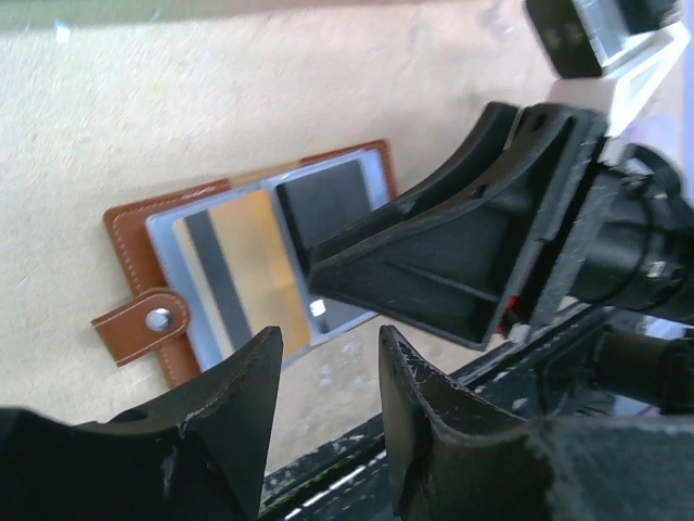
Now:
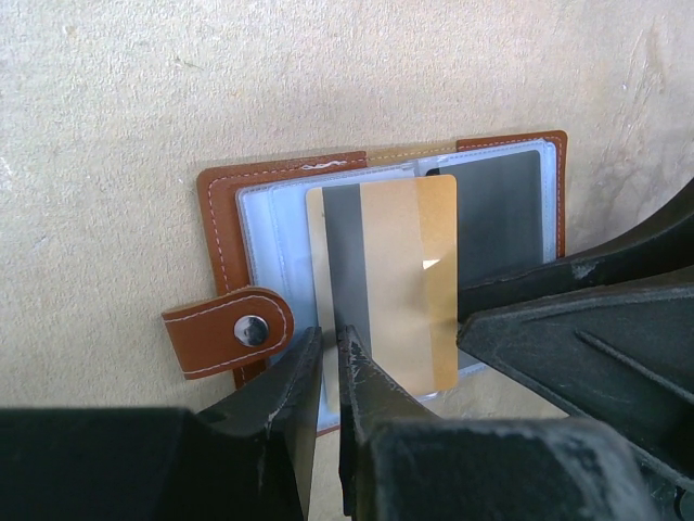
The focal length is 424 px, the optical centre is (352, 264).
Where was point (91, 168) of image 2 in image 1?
[21, 221]
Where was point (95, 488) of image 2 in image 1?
on the gripper
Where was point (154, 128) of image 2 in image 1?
[65, 186]
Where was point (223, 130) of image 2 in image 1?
[119, 181]
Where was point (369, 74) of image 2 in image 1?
[225, 124]
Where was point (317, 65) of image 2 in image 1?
[183, 124]
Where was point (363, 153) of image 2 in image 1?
[227, 180]
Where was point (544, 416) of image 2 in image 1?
on the gripper
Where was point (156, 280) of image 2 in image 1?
[84, 295]
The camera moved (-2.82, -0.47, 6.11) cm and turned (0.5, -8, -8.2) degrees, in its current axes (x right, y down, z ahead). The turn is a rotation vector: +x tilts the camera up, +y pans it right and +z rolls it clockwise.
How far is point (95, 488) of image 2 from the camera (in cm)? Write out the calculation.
In image 1: it moves with the camera, so can't triangulate
Depth by eye ≈ 2.9 cm
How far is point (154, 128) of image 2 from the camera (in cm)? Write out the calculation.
In image 1: (65, 186)
Lens distortion: small
Corrected for the turn = (65, 186) rotated by (-0.5, 8, 8.2) degrees = (157, 163)
Shift in y = 163 - 128 = 35 px
Pixels from centre = 163 - 264 = -101 px
Depth = (focal length × move down - pixels from centre × move ahead) / shift = (424 × (-0.47) - (-101) × 6.11) / 35 = (-199.28 - (-617.11)) / 35 = 417.83 / 35 = 11.9 cm
